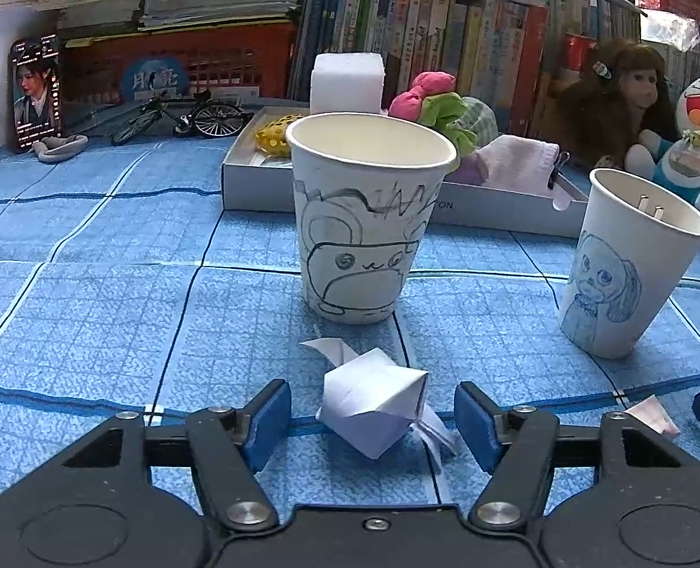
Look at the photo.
1. From the camera, how far is the spot at pixel (399, 189)? Answer in a sentence.
The estimated depth of the spot at pixel (399, 189) from the camera is 16.5cm.
2. Judging by depth only, is the spot at pixel (32, 329) nearer to the viewer than the spot at pixel (57, 405)?
No.
3. Distance of the spot at pixel (200, 54) from the lens? Answer in a sentence.
The camera sees the spot at pixel (200, 54) at a depth of 48.4cm.
4. Report the depth value at the spot at pixel (242, 40). Answer in a sentence.
The spot at pixel (242, 40) lies at roughly 47.5cm from the camera.
5. How far off is the spot at pixel (589, 354) from whoever took this picture? Answer in a sentence.
In this image, the depth of the spot at pixel (589, 354) is roughly 21.1cm.
6. camera to the spot at pixel (205, 346) distance pls
Answer in a sentence.
The estimated depth of the spot at pixel (205, 346) from the camera is 18.9cm.
